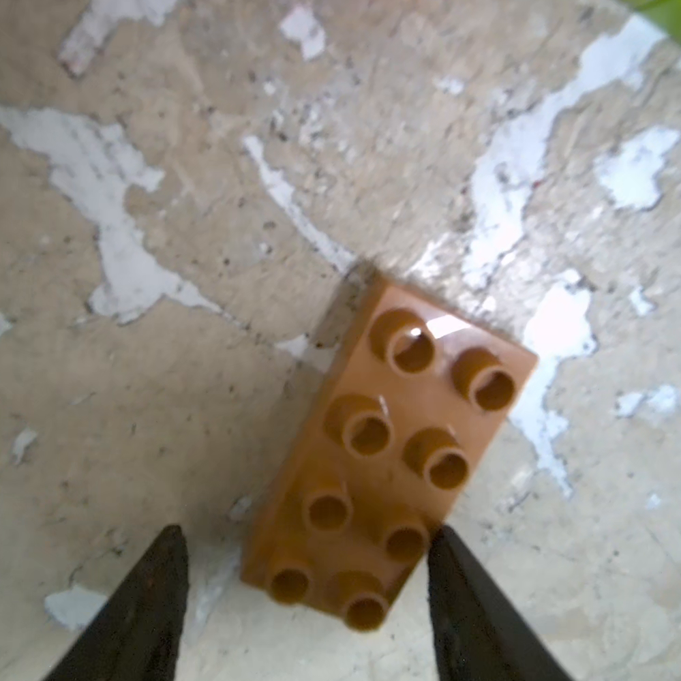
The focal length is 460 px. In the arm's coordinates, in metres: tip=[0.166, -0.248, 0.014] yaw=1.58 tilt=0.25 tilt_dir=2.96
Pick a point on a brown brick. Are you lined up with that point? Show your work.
Brown brick: pixel (385, 450)
Spot straight below the gripper: (311, 553)
Gap right in the image ≈ 0.013 m
Gap up in the image ≈ 0.027 m
Image right, in the arm's axes = (cos(yaw), sin(yaw)) = (cos(1.58), sin(1.58)) = (-0.009, 1.000)
Image up, in the arm's axes = (-sin(yaw), cos(yaw)) = (-1.000, -0.009)
Move = gap right · image right + gap up · image up = 0.013 · (-0.009, 1.000) + 0.027 · (-1.000, -0.009) = (-0.027, 0.013) m
Goal = tip + move = (0.166, -0.248) + (-0.027, 0.013) = (0.139, -0.235) m
Length of the move = √((-0.027)² + 0.013²) = 0.030 m
Lined up (within 0.02 m)? 0.030 ≥ 0.02, so no
